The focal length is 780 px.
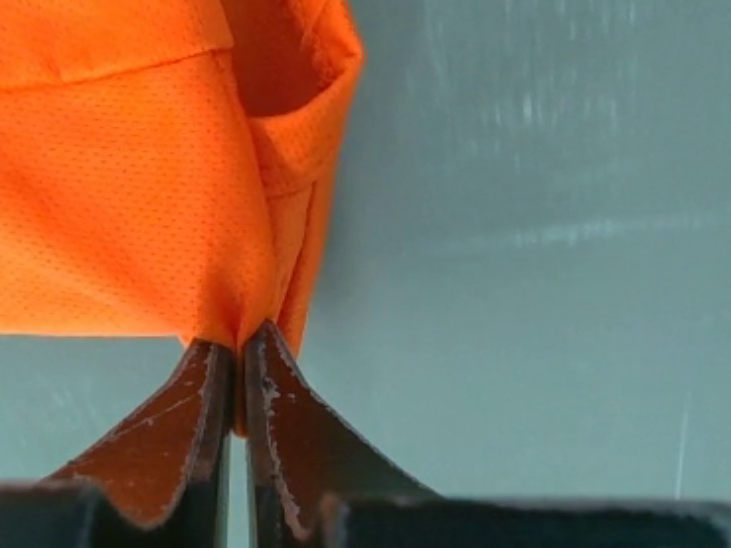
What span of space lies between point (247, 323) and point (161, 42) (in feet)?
0.171

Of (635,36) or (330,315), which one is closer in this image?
(635,36)

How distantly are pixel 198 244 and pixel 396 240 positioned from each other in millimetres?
44

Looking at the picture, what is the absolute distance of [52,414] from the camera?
0.607ft

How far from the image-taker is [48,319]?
5.98 inches

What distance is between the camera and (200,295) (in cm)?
13.9

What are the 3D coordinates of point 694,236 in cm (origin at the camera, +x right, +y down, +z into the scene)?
(6.5, -0.8, 16.3)

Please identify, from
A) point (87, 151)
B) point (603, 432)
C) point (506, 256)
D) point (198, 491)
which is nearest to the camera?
point (198, 491)

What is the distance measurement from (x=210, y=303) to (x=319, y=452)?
0.195 feet

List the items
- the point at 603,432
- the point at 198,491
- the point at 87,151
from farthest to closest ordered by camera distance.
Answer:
1. the point at 603,432
2. the point at 87,151
3. the point at 198,491

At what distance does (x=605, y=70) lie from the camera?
0.145 meters

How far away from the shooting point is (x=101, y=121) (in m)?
0.134

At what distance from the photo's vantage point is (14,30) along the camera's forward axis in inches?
5.08

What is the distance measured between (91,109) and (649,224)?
0.110 m

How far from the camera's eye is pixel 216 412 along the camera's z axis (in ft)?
0.321

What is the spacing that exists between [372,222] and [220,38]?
50 mm

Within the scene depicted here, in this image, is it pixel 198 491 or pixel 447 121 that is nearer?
pixel 198 491

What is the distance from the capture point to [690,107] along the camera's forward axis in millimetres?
149

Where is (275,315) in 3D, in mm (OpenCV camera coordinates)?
(-18, 8, 151)

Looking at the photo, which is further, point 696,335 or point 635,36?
point 696,335

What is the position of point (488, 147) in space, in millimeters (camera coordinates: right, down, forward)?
(23, -24, 152)

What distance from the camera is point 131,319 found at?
14.9 centimetres

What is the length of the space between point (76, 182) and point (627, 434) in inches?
5.31
